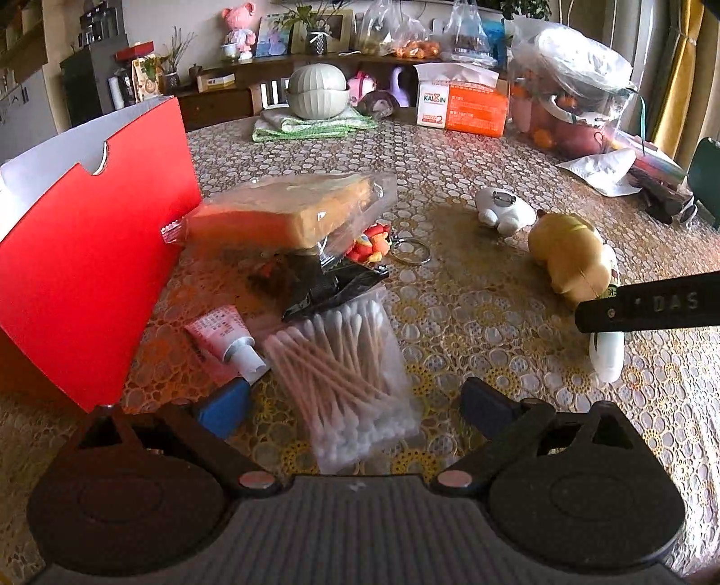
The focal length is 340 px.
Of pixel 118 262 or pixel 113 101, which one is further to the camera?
pixel 113 101

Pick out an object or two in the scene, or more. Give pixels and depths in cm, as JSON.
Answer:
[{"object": "red box", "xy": [90, 252], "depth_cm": 12.5}, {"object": "pink tube", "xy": [225, 338], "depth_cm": 14.4}]

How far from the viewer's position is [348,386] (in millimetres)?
131

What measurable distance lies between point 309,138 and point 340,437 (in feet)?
1.22

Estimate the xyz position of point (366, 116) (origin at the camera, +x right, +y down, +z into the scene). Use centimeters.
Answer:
(1.5, -27.4, 45.0)

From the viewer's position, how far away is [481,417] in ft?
0.36

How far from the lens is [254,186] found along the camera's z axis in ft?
0.73

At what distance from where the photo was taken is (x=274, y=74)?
143.6 centimetres

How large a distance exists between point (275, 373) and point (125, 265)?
0.11 meters

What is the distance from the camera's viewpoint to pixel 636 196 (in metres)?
0.34

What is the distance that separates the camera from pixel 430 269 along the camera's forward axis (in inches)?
8.40

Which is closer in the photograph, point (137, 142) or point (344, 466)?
point (344, 466)

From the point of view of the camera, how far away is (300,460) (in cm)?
12.9

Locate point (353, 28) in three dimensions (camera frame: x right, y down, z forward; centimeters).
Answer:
(-1.5, -139.6, 131.9)

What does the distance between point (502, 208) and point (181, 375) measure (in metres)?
0.24

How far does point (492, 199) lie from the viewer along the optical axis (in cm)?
23.8

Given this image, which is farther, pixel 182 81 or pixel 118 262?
pixel 182 81

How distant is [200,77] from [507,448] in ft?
6.44
